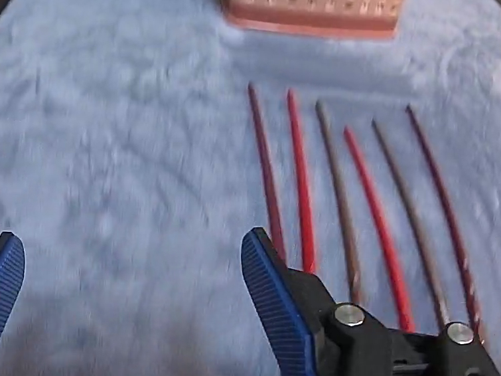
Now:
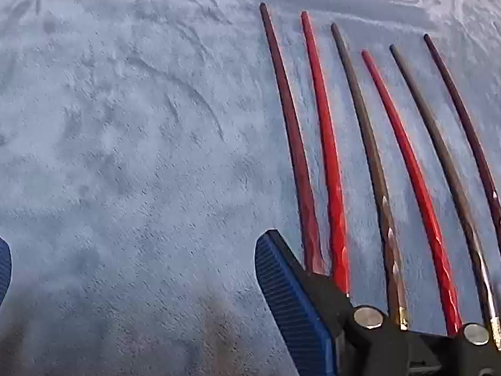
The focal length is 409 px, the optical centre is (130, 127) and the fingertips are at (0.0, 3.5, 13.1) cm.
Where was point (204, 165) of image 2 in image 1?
[191, 250]
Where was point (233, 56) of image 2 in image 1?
[221, 141]
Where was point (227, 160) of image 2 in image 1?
[212, 245]
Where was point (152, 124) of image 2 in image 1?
[144, 211]
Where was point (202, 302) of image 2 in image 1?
[187, 372]
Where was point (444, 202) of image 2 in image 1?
[414, 274]
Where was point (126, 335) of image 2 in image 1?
out of view
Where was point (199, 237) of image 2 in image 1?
[185, 316]
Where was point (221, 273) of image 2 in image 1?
[204, 345]
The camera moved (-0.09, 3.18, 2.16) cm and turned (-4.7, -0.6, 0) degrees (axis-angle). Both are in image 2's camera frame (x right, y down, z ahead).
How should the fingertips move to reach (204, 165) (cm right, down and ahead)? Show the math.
In image 1: (191, 250)
Lens distortion: too large to triangulate
Estimated depth ≈ 20.5 cm
Right of the camera = (x − centre x) × depth / focal length = (204 − 130) × 20.5 / 409 = 3.7 cm
Down from the camera = (y − centre y) × depth / focal length = (165 − 127) × 20.5 / 409 = 1.9 cm
Offset = (right, down, depth) − fingertips = (3.7, 1.9, 20.5) − (0.0, 3.5, 13.1) = (3.7, -1.6, 7.4) cm
Is that point where the fingertips would close? no
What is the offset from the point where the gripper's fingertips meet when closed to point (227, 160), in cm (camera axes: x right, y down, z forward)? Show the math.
In image 1: (212, 245)
Lens distortion: too large to triangulate
Estimated depth ≈ 20.6 cm
Right of the camera = (x − centre x) × depth / focal length = (227 − 130) × 20.6 / 409 = 4.9 cm
Down from the camera = (y − centre y) × depth / focal length = (160 − 127) × 20.6 / 409 = 1.7 cm
Offset = (right, down, depth) − fingertips = (4.9, 1.7, 20.6) − (0.0, 3.5, 13.1) = (4.9, -1.8, 7.5) cm
Is that point where the fingertips would close? no
